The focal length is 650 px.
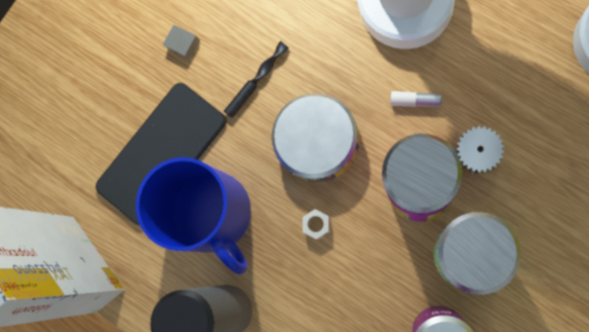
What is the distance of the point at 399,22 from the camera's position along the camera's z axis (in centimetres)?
63.8

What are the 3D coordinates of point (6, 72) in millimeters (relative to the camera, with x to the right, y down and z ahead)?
(-311, -101, 745)

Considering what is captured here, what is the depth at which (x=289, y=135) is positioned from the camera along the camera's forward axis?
0.641 meters

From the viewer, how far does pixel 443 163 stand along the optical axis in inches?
20.62

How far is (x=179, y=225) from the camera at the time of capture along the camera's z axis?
2.231 ft

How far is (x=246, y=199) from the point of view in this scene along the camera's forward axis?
0.662m

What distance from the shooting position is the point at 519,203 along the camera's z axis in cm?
62.5

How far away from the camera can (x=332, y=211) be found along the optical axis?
0.658 m

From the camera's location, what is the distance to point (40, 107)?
2.400 ft

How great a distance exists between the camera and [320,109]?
63.9 cm
